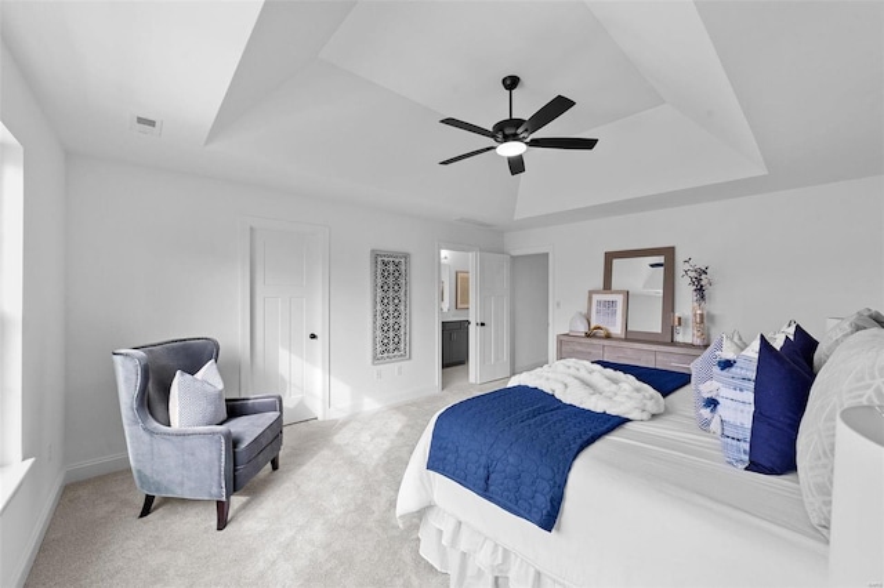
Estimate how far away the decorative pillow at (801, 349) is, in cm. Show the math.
Endpoints: (792, 321), (813, 375)
True size ~ 26.7 cm
Apparent size = sqrt((813 - 792)**2 + (375 - 321)**2) = 58 px
Focal length ~ 380 px
Depth = focal length * true size / apparent size = 380 * 26.7 / 58 = 174.9 cm
